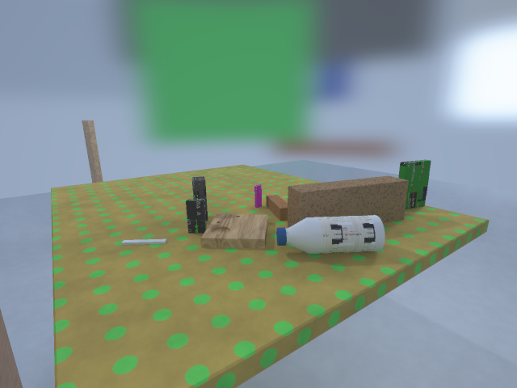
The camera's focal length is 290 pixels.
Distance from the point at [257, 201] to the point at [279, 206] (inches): 3.9 in
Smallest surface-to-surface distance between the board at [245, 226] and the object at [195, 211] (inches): 0.4 in
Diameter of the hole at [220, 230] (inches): 1.4 in
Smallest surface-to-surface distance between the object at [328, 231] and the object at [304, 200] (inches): 1.3 in
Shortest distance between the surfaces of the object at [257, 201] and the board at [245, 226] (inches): 4.0 in
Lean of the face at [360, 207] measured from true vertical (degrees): 0 degrees
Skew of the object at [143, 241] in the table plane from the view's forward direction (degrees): 88 degrees
